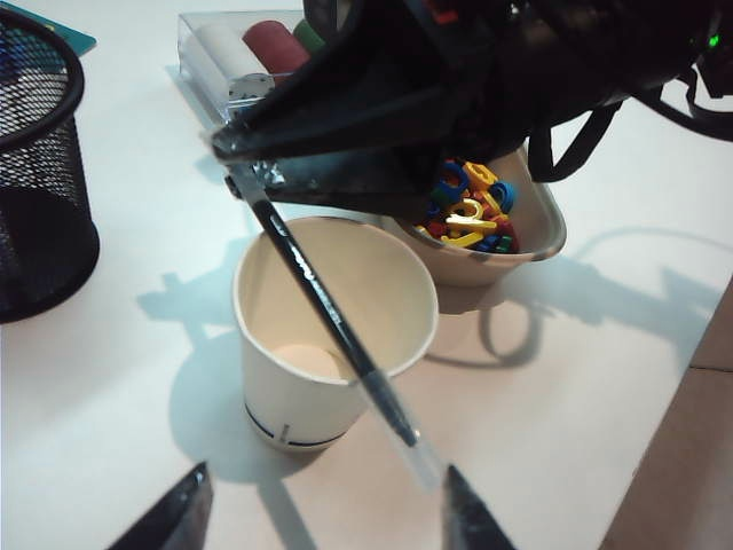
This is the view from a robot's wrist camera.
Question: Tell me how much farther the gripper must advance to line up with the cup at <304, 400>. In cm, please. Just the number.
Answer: 6.7

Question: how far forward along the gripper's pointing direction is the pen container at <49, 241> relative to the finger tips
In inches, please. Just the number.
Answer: 5.5

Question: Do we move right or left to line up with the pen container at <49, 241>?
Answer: left

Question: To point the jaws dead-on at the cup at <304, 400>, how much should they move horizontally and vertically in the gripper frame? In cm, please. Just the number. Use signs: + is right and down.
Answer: [-1.6, 4.2]

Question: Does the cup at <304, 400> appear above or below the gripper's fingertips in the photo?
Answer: above

